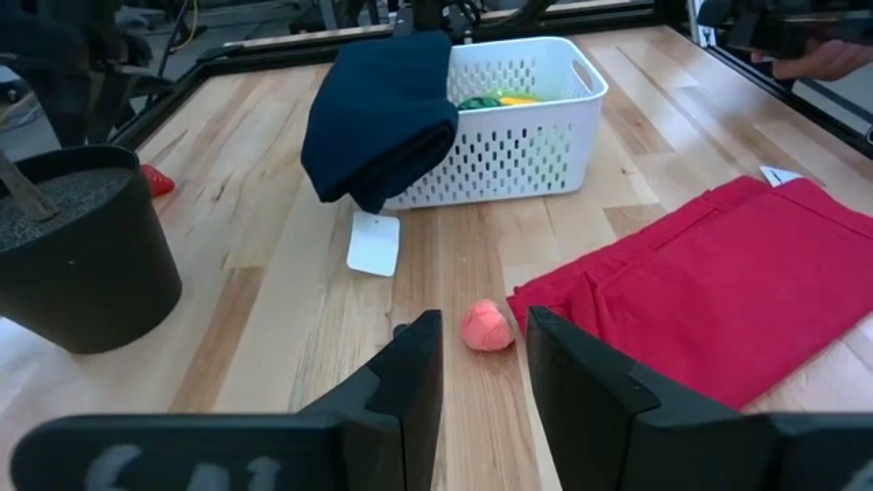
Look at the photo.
### Relative to the camera, where is the small white tag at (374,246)? Axes are x right, y down, z forward; units are mm.
-48, -3, 324

